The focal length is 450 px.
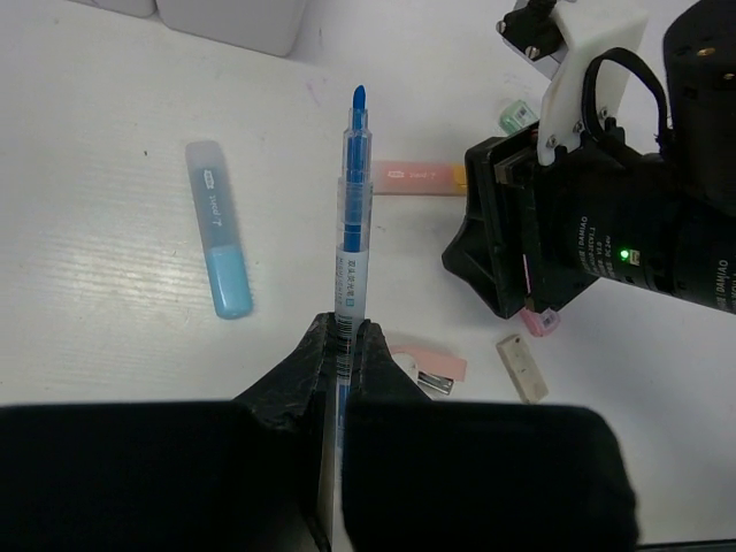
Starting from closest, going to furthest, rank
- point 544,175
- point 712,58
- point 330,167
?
point 712,58 → point 544,175 → point 330,167

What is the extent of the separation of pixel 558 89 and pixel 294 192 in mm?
190

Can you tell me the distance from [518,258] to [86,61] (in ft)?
0.984

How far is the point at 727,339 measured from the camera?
43.2 cm

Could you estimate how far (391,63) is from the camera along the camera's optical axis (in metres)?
0.356

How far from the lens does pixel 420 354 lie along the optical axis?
0.317 m

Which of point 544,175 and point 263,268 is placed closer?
point 544,175

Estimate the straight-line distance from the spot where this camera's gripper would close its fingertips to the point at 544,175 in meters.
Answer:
0.123

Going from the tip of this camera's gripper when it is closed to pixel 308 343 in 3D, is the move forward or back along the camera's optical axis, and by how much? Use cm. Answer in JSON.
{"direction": "back", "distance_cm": 3.2}

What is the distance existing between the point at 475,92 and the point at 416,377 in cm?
24.0

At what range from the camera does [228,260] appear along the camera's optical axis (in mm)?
291

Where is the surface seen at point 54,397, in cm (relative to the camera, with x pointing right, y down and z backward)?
(-18.9, 7.1, -27.0)

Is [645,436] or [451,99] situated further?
[645,436]

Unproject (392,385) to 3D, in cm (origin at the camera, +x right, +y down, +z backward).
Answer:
(0.5, 2.1, -8.8)

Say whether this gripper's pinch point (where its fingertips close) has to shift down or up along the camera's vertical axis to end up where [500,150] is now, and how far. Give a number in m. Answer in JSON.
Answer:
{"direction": "up", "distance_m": 0.079}

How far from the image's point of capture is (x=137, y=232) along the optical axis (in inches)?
11.48

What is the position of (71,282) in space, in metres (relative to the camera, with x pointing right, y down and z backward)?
(-0.184, 0.001, -0.278)

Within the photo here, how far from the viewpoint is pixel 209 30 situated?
0.306m

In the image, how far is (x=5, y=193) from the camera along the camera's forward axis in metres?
0.272

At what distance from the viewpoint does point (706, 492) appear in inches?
16.03

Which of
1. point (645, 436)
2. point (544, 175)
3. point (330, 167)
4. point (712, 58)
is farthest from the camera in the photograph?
point (645, 436)

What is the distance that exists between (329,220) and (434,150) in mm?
105

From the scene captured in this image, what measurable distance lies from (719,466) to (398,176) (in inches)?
15.75

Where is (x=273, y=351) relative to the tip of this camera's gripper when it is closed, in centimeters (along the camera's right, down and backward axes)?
(-5.9, 3.2, -16.0)

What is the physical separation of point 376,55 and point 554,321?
25.4 cm

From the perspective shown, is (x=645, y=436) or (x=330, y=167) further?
(x=645, y=436)

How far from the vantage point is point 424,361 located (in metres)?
0.317
